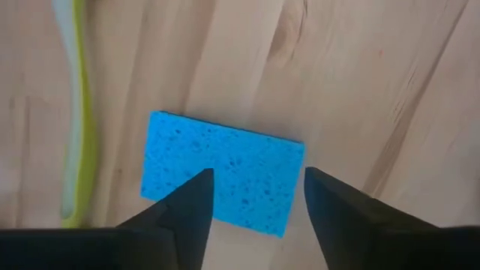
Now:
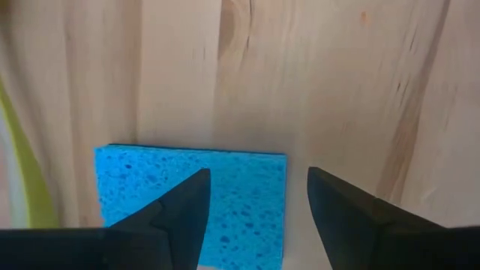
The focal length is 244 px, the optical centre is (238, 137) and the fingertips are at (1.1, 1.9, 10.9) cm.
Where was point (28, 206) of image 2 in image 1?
[82, 150]
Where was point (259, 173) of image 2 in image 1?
[283, 153]
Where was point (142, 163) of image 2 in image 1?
[191, 130]
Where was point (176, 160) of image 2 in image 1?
[220, 132]
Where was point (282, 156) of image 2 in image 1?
[301, 143]
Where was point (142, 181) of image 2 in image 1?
[187, 145]
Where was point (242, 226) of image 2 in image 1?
[261, 192]
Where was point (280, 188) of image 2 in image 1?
[297, 167]
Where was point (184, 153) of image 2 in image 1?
[227, 128]
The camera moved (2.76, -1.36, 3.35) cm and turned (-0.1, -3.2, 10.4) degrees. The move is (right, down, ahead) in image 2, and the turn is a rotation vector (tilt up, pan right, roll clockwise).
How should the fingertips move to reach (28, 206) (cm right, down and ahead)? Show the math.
Match in image 1: (82, 150)
Lens distortion: small
Without the rotation = (82, 150) rotated by (0.1, 3.2, -10.4) degrees = (105, 175)
Shift in x = 105 - 28 = 77 px
Pixels from centre = 105 - 238 = -133 px
Depth = (focal length * move right - pixels from centre * move ahead) / shift = (244 * 2.76 - (-133) * 3.35) / 77 = (673.44 - (-445.55)) / 77 = 1118.99 / 77 = 14.5 cm
Right of the camera: about -12.6 cm
Down from the camera: about 4.2 cm
Offset = (right, down, depth) - fingertips = (-12.6, 4.2, 14.5) - (1.1, 1.9, 10.9) = (-13.7, 2.3, 3.6) cm
Between the fingers? no
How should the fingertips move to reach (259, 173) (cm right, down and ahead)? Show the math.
Match in image 1: (283, 153)
Lens distortion: small
Without the rotation = (283, 153) rotated by (0.1, 3.2, -10.4) degrees = (299, 143)
Shift in x = 299 - 259 = 40 px
Pixels from centre = 299 - 238 = 61 px
Depth = (focal length * move right - pixels from centre * move ahead) / shift = (244 * 2.76 - 61 * 3.35) / 40 = (673.44 - 204.35) / 40 = 469.09 / 40 = 11.7 cm
Right of the camera = (x - centre x) * depth / focal length = (259 - 238) * 11.7 / 244 = 1.0 cm
Down from the camera = (y - centre y) * depth / focal length = (173 - 137) * 11.7 / 244 = 1.7 cm
Offset = (right, down, depth) - fingertips = (1.0, 1.7, 11.7) - (1.1, 1.9, 10.9) = (-0.1, -0.2, 0.8) cm
Between the fingers? maybe
